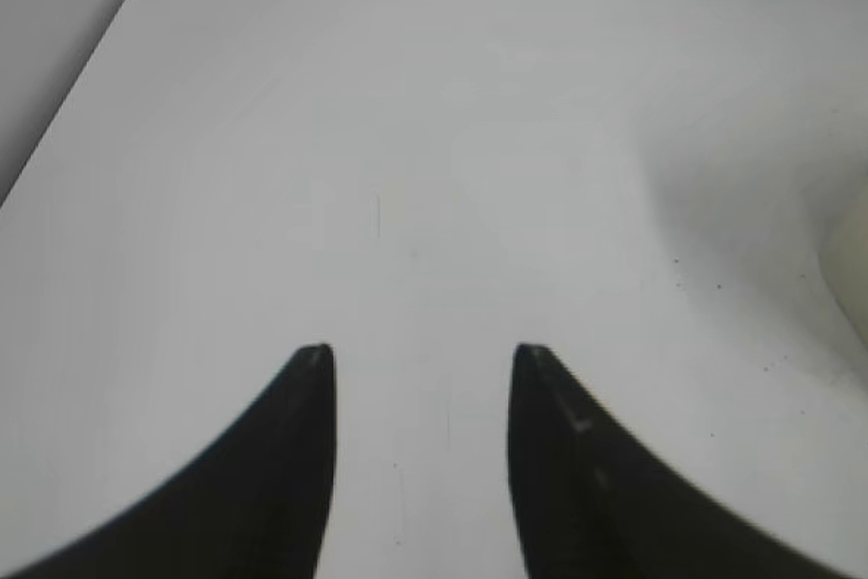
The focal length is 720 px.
Align with the bag near (862, 254): left or right?
right
Would the hand remain short of the bag near (862, 254) following a 12 centimetres forward move along its axis? (yes/no)
yes
